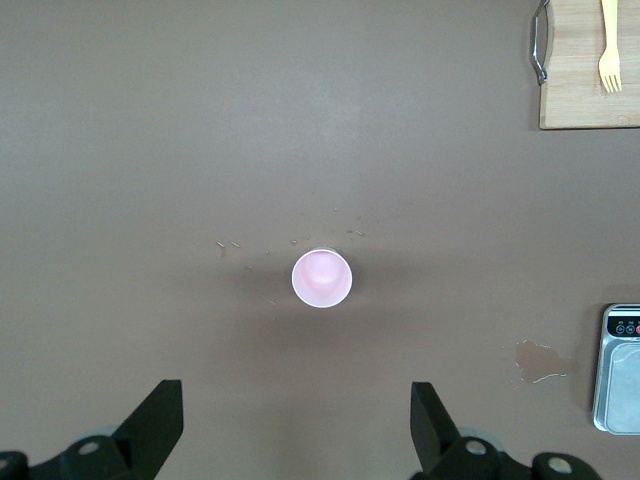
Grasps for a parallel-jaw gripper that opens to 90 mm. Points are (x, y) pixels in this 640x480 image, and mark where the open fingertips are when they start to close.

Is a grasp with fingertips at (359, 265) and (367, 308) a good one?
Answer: No

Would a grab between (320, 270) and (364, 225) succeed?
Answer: No

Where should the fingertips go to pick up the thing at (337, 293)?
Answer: [[291, 269], [353, 272]]

